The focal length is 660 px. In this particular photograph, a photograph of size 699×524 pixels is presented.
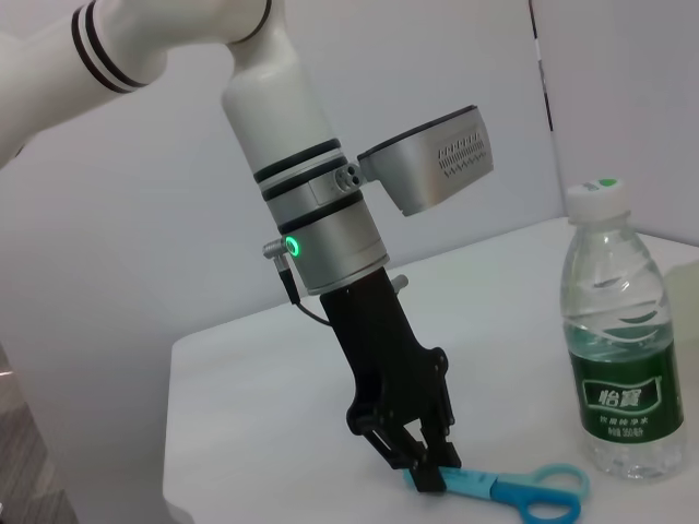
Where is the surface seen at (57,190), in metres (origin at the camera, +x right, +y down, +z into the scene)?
(-0.383, -0.093, 0.855)

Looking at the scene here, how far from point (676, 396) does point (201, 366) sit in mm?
541

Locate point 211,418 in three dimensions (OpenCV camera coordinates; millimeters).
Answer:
(-140, 150, 639)

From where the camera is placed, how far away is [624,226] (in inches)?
14.84

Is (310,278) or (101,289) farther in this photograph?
(101,289)

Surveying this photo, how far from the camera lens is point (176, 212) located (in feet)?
2.928

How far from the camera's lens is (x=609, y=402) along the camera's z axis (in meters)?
0.392

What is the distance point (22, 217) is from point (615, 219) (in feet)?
2.457

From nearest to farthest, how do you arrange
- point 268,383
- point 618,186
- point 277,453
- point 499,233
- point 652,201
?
point 618,186 < point 277,453 < point 268,383 < point 652,201 < point 499,233

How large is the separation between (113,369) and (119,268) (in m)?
0.147

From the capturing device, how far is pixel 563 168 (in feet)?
3.210

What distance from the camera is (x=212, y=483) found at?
1.729 ft

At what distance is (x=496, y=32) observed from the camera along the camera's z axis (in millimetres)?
922

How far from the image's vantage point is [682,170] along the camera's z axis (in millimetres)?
740

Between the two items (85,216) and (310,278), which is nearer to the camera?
(310,278)

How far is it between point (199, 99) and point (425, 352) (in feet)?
1.868

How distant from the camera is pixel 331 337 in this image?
76.6 centimetres

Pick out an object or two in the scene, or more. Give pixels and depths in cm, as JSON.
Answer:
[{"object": "bottle", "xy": [614, 372], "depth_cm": 38.5}, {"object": "scissors", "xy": [524, 487], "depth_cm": 41.4}]
